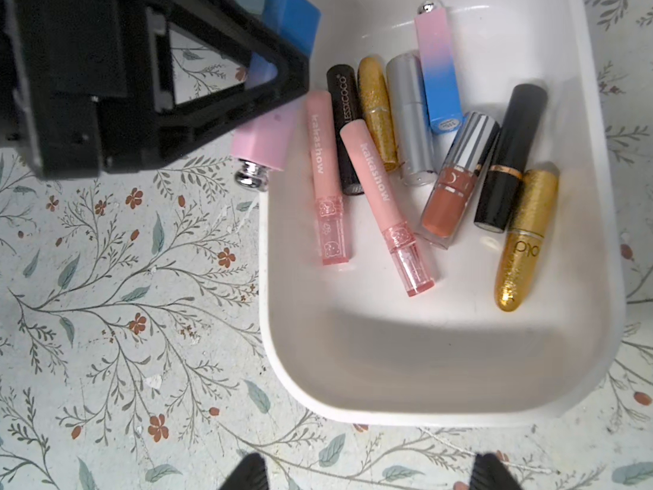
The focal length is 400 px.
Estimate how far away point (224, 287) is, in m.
0.293
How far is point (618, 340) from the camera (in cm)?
15.9
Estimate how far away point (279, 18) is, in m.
0.172
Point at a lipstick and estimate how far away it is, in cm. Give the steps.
Pixel: (362, 149)
Opposite edges: (350, 123), (421, 292)
Span in the image = √((421 - 350)² + (292 - 123)²) = 183 px
Actual span ≈ 10.5 cm
Distance = focal length · actual span / span in the image = 400 · 10.5 / 183 = 23.0 cm
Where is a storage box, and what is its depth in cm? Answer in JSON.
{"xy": [377, 357], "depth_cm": 25.0}
